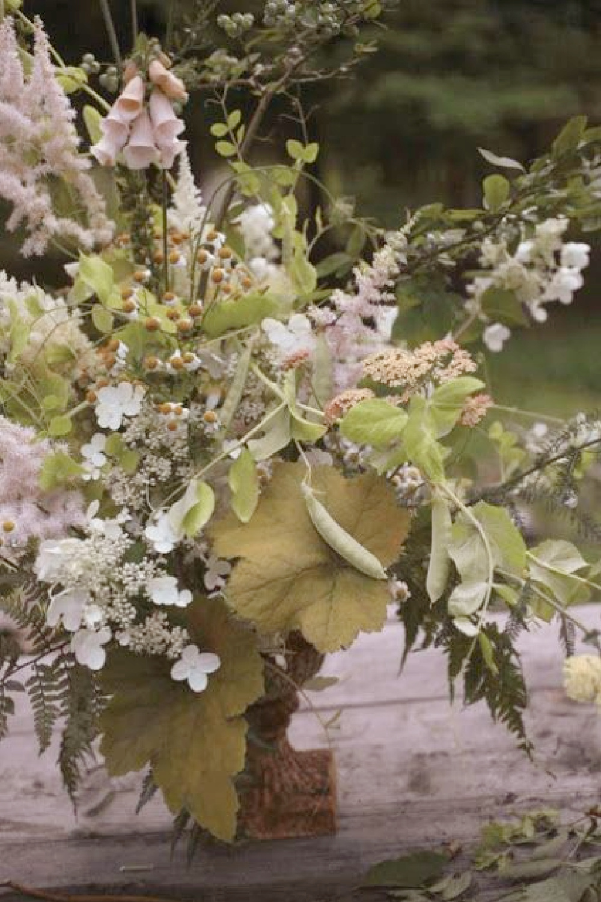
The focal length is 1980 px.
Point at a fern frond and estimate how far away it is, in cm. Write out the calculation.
Pixel: (77, 722)
Edges: (71, 801), (80, 666)
Span in the image = √((80 - 71)² + (801 - 666)²) = 135 px
Actual span ≈ 8.3 cm
Distance = focal length × actual span / span in the image = 1980 × 8.3 / 135 = 121.7 cm
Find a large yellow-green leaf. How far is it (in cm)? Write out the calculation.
Pixel: (186, 719)
Edges: (177, 811), (199, 600)
Span in the image = √((199 - 177)² + (811 - 600)²) = 212 px
Actual span ≈ 12.7 cm
Distance = focal length × actual span / span in the image = 1980 × 12.7 / 212 = 118.6 cm
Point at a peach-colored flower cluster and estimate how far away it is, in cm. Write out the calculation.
Pixel: (419, 366)
Edges: (363, 372), (473, 360)
Span in the image = √((473 - 363)² + (372 - 360)²) = 111 px
Actual span ≈ 6.5 cm
Distance = focal length × actual span / span in the image = 1980 × 6.5 / 111 = 115.9 cm
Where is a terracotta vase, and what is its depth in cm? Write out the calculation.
Pixel: (283, 768)
Edges: (283, 838), (294, 634)
Span in the image = √((294 - 283)² + (838 - 634)²) = 204 px
Actual span ≈ 14.6 cm
Distance = focal length × actual span / span in the image = 1980 × 14.6 / 204 = 141.7 cm
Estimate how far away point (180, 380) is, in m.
1.197
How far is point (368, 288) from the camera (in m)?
1.213
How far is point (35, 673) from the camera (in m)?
1.211
